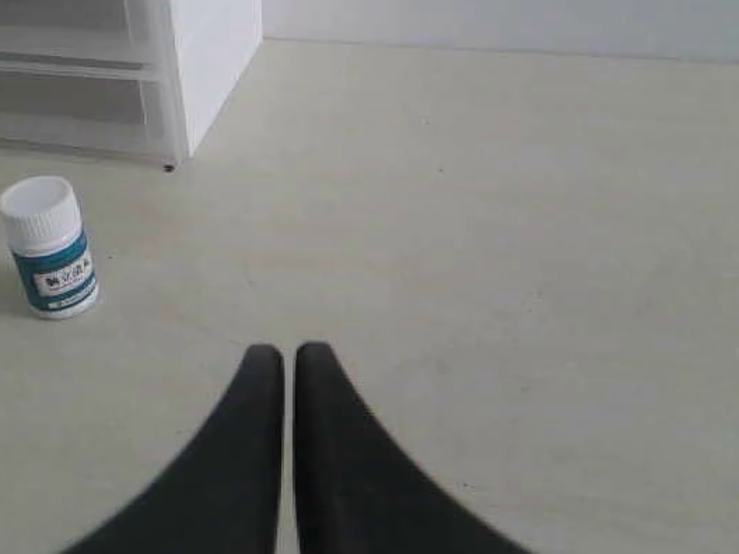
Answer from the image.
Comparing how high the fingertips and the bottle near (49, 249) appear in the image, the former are lower.
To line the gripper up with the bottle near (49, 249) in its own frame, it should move 12.0 cm left and 7.0 cm down.
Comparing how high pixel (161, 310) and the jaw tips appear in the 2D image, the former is higher.
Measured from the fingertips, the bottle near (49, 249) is 25.8 cm away.
